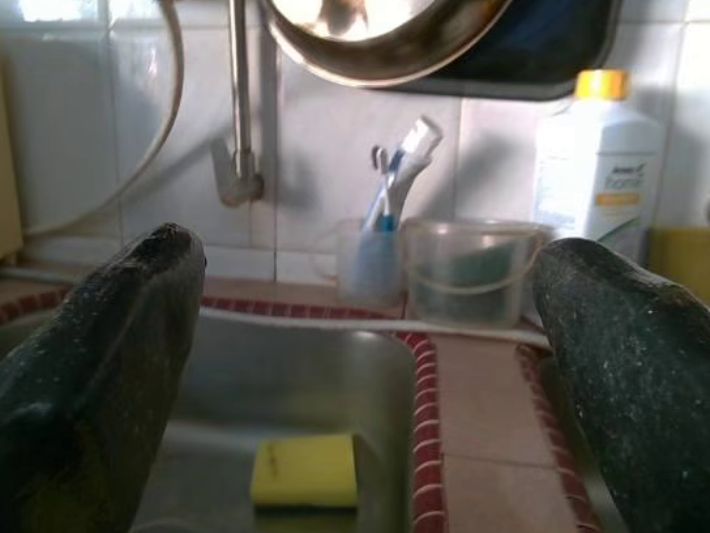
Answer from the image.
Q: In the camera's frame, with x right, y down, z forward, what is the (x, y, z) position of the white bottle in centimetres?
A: (21.5, -5.1, 41.2)
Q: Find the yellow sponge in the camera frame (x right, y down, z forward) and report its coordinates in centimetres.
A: (-2.0, 22.6, 47.6)
